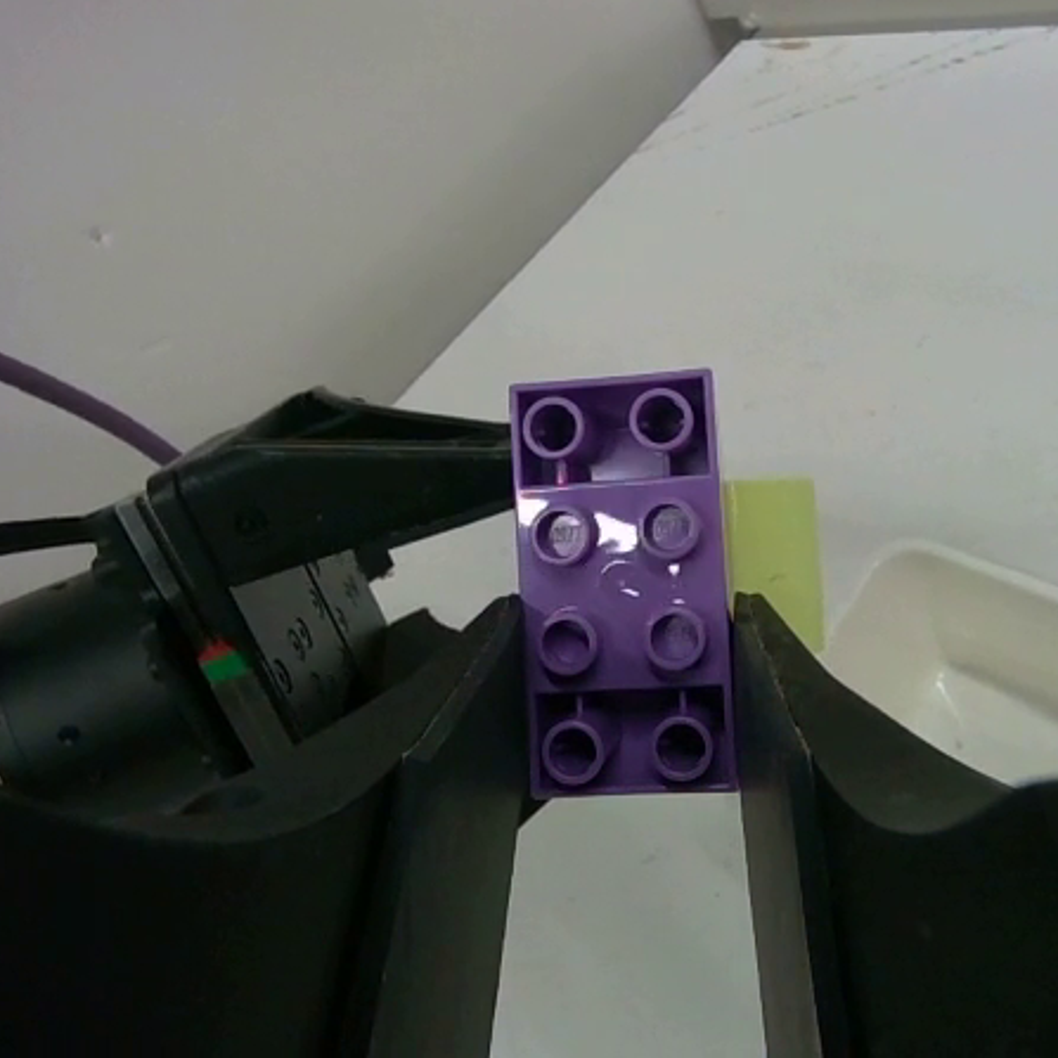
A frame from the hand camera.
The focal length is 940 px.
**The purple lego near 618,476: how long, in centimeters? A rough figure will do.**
I'd put the purple lego near 618,476 at 6 centimeters.

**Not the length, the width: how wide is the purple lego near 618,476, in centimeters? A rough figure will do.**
I'd say 3 centimeters.

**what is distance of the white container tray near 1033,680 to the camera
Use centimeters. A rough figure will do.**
Close to 29 centimeters.

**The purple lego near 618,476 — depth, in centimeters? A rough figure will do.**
Around 15 centimeters.

